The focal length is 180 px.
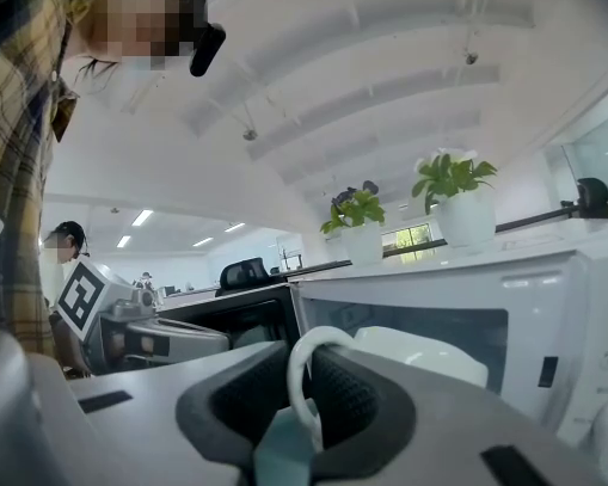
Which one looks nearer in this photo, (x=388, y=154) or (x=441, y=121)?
(x=441, y=121)

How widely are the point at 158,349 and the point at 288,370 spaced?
13.3 cm

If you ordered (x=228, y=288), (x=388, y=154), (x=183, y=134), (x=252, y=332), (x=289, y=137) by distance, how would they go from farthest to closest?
(x=388, y=154)
(x=289, y=137)
(x=183, y=134)
(x=228, y=288)
(x=252, y=332)

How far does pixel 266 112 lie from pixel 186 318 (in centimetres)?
346.4

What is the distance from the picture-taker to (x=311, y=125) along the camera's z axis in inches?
128.97

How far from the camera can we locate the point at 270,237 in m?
5.614

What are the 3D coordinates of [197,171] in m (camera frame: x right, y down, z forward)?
(-1.807, -1.246, 2.735)

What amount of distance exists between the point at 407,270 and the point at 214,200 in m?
3.480

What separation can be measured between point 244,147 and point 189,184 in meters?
1.493

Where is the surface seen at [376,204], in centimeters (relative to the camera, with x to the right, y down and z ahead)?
(13.8, -7.4, 32.6)

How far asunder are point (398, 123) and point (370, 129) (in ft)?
1.988

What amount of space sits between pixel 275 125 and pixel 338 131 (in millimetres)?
1321

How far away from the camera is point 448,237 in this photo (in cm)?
22.3

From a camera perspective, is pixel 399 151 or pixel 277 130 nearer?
pixel 277 130

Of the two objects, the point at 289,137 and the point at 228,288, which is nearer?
the point at 228,288

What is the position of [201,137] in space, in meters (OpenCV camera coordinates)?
(-1.849, -1.931, 2.785)

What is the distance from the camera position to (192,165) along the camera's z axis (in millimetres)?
2639

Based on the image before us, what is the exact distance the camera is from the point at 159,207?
212.6 centimetres

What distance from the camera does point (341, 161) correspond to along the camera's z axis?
14.375 feet

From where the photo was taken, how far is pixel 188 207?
2.537 metres

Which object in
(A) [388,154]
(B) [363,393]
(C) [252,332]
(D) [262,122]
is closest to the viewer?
(B) [363,393]

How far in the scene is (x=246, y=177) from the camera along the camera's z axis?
12.694 ft

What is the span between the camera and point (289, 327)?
301 millimetres
